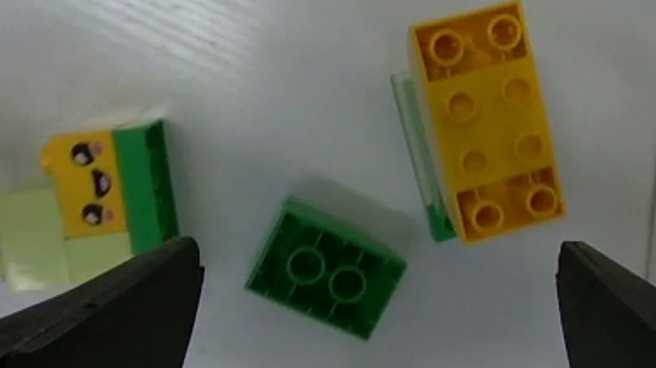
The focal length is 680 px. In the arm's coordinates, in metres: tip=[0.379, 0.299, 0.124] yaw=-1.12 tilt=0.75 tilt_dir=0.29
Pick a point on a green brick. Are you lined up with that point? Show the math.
Green brick: at (323, 268)
Where the gripper would land if lowered straight down: (348, 182)
Offset right in the image: about -0.011 m
Offset up in the image: about -0.027 m
Image right, in the arm's axes = (cos(yaw), sin(yaw)) = (cos(-1.12), sin(-1.12)) = (0.436, -0.900)
Image up, in the arm's axes = (-sin(yaw), cos(yaw)) = (0.900, 0.436)
Move = offset right * image right + offset up * image up = -0.011 * (0.436, -0.900) + (-0.027) * (0.900, 0.436) = (-0.029, -0.002) m
Goal = tip + move = (0.379, 0.299) + (-0.029, -0.002) = (0.350, 0.297) m
Distance to move = sqrt((-0.029)^2 + (-0.002)^2) = 0.029 m
Lined up (within 0.02 m)? 0.029 >= 0.02, so no
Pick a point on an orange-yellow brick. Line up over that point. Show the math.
Orange-yellow brick: at (474, 68)
Where the gripper would land if lowered straight down: (348, 182)
Offset right in the image: about 0.031 m
Offset up in the image: about 0.041 m
Image right, in the arm's axes = (cos(yaw), sin(yaw)) = (cos(-1.12), sin(-1.12)) = (0.436, -0.900)
Image up, in the arm's axes = (-sin(yaw), cos(yaw)) = (0.900, 0.436)
Move = offset right * image right + offset up * image up = 0.031 * (0.436, -0.900) + 0.041 * (0.900, 0.436) = (0.050, -0.010) m
Goal = tip + move = (0.379, 0.299) + (0.050, -0.010) = (0.429, 0.289) m
Distance to move = sqrt(0.050^2 + (-0.010)^2) = 0.051 m
Lined up already (within 0.02 m)? 0.051 >= 0.02, so no
